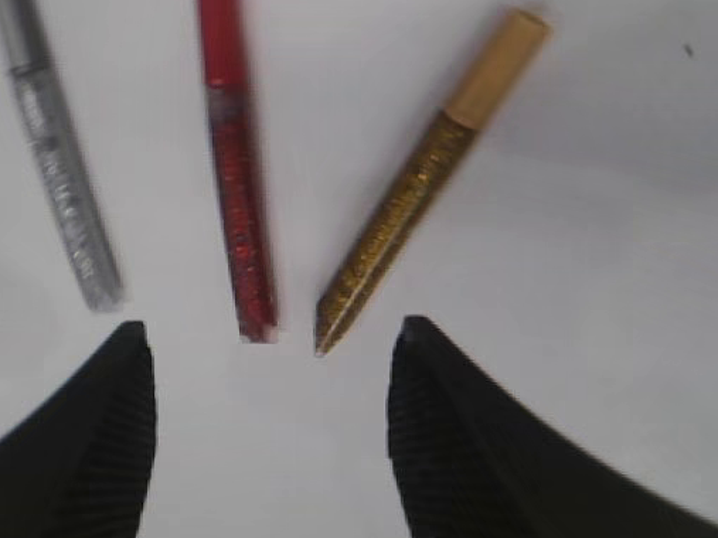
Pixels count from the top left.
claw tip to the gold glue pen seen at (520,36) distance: 12 cm
